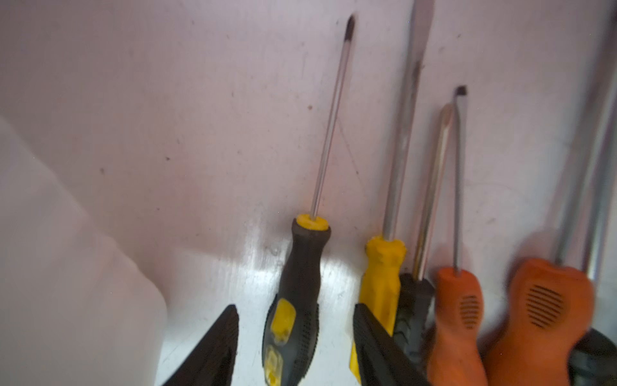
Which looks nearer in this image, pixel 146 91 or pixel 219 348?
pixel 219 348

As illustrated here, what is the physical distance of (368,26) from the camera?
0.260ft

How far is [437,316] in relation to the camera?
0.323ft

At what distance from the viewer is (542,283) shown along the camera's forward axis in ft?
0.287

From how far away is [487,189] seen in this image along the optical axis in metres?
0.091

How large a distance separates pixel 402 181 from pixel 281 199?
0.053 metres

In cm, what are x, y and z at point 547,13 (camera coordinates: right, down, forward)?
(8.6, -5.8, 7.5)

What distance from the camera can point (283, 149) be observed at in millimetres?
93

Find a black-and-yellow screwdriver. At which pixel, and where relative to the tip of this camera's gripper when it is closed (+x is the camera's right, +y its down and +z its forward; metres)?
(298,293), offset (-0.001, -0.011, -0.004)

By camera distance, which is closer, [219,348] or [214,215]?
[219,348]

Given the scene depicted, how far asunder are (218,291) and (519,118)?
0.503 ft

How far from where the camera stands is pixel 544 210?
0.092 metres

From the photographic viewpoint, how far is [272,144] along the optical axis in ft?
0.304

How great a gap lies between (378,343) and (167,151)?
0.356ft

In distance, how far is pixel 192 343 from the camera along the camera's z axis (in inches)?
4.98

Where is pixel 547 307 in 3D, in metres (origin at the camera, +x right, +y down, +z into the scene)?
(0.100, 0.043, 0.087)

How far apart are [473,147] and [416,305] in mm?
66
